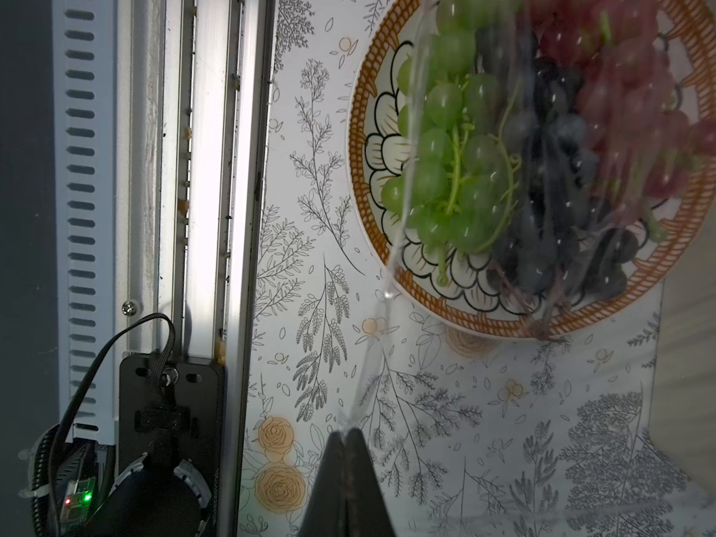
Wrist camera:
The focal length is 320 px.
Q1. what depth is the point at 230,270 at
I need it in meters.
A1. Depth: 0.221 meters.

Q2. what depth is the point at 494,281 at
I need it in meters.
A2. About 0.201 meters from the camera.

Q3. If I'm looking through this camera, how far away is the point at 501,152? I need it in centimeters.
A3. Depth: 17.7 centimeters.

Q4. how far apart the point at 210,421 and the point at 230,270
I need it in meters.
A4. It comes to 0.102 meters.

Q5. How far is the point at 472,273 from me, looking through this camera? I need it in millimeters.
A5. About 204 millimeters.

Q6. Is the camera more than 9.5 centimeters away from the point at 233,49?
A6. yep

